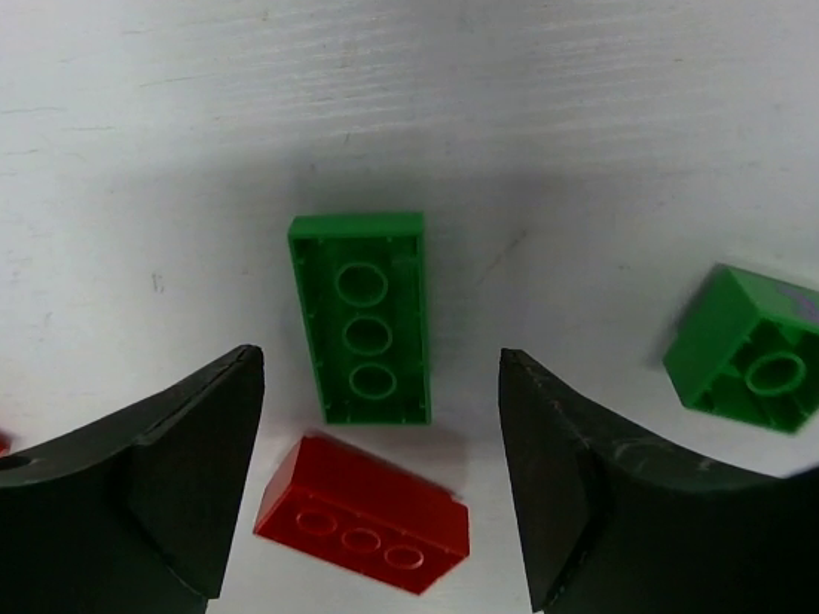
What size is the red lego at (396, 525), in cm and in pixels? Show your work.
Physical size ≈ 6.7 cm
Edge pixels: (273, 478), (468, 553)
Size in pixels = √((468 - 273)² + (553 - 478)²) = 209 px
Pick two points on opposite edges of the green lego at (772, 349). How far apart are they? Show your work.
Physical size ≈ 3.6 cm
Edge pixels: (752, 422), (791, 283)
Size in pixels = √((791 - 752)² + (422 - 283)²) = 144 px
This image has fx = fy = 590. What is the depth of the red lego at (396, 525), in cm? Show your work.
Depth = focal length × physical size / size in pixels = 590 × 6.7 / 209 = 18.9 cm
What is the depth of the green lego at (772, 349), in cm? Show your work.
Depth = focal length × physical size / size in pixels = 590 × 3.6 / 144 = 14.8 cm
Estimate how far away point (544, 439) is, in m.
0.098
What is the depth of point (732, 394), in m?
0.147
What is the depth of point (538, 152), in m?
0.134
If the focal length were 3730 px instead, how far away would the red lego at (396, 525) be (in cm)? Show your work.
Depth = focal length × physical size / size in pixels = 3730 × 6.7 / 209 = 119.6 cm
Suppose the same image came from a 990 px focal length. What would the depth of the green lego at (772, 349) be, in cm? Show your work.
Depth = focal length × physical size / size in pixels = 990 × 3.6 / 144 = 24.8 cm
